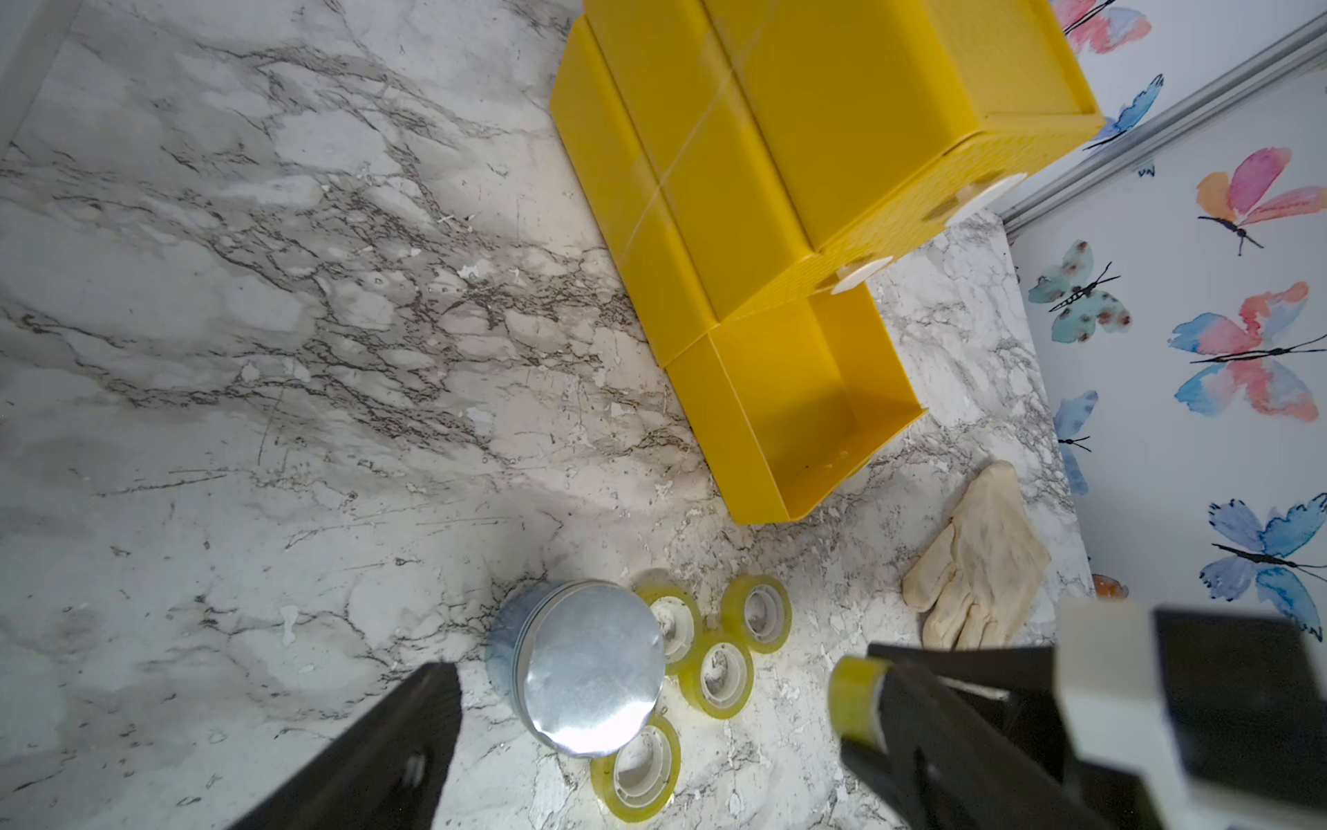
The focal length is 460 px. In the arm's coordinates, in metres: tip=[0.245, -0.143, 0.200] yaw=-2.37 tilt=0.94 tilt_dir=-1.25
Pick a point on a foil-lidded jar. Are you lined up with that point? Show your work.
Foil-lidded jar: at (573, 661)
Spot straight below the gripper: (532, 648)
Offset right in the picture ≈ 0.017 m
Offset up in the picture ≈ -0.005 m
Picture right, in the arm's axes = (cos(yaw), sin(yaw)) = (cos(-2.37), sin(-2.37)) = (-0.717, -0.697)
Picture up, in the arm's axes = (-sin(yaw), cos(yaw)) = (0.697, -0.717)
Move = offset right * picture right + offset up * picture up = 0.017 * (-0.717, -0.697) + (-0.005) * (0.697, -0.717) = (-0.016, -0.008) m
New position = tip + move = (0.245, -0.143) + (-0.016, -0.008) = (0.229, -0.151) m
Length of the move = sqrt((-0.016)^2 + (-0.008)^2) = 0.018 m
Lined up (within 0.02 m)? 0.018 < 0.02, so yes
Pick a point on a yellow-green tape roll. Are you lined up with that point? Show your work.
Yellow-green tape roll: at (753, 606)
Spot straight below the gripper: (532, 648)
Offset right in the picture ≈ 0.174 m
Offset up in the picture ≈ 0.012 m
Picture right, in the arm's axes = (cos(yaw), sin(yaw)) = (cos(-2.37), sin(-2.37)) = (-0.717, -0.697)
Picture up, in the arm's axes = (-sin(yaw), cos(yaw)) = (0.697, -0.717)
Move = offset right * picture right + offset up * picture up = 0.174 * (-0.717, -0.697) + 0.012 * (0.697, -0.717) = (-0.116, -0.130) m
New position = tip + move = (0.245, -0.143) + (-0.116, -0.130) = (0.129, -0.273) m
Length of the move = sqrt((-0.116)^2 + (-0.130)^2) = 0.174 m
Lined up (within 0.02 m)? 0.174 >= 0.02, so no
